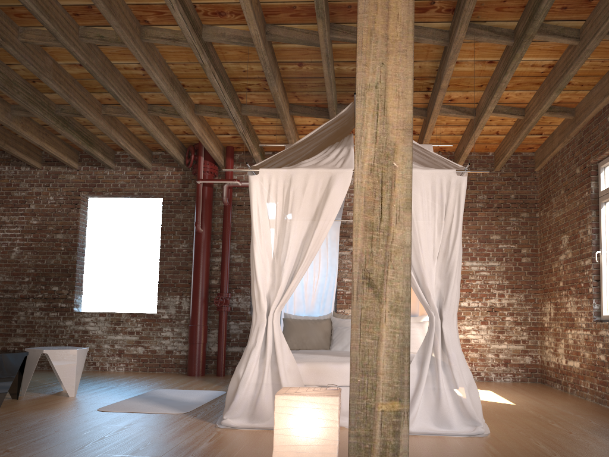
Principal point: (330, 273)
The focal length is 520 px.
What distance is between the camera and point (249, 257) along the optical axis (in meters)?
7.89

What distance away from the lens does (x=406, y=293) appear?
2.53m

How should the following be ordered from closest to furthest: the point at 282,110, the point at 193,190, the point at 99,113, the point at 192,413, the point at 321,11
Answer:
the point at 321,11 < the point at 192,413 < the point at 282,110 < the point at 99,113 < the point at 193,190

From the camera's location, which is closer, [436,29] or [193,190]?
[436,29]

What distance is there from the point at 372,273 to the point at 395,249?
0.17m

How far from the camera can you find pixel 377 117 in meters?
2.61

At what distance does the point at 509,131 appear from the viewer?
7.01m

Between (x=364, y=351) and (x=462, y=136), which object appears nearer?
(x=364, y=351)

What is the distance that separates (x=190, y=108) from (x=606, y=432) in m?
5.49

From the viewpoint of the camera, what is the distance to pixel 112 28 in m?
4.93

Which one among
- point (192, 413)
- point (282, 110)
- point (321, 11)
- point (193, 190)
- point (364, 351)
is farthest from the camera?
point (193, 190)

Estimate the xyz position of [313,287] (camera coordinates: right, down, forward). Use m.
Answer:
(-0.22, 0.16, 6.50)

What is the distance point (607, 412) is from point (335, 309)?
384cm

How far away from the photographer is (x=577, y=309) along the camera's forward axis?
6.26 m

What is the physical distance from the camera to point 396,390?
2489 mm

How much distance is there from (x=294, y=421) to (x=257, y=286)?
1885mm

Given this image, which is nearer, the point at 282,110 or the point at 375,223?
the point at 375,223

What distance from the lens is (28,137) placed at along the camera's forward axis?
6947 mm

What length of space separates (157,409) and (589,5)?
5129 millimetres

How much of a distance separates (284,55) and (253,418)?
355 centimetres

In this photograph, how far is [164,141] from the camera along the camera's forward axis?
7038 mm

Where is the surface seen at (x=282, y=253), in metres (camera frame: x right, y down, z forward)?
(-0.40, -0.17, 4.30)

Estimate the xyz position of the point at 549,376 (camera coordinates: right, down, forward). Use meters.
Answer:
(2.98, 1.40, 7.15)
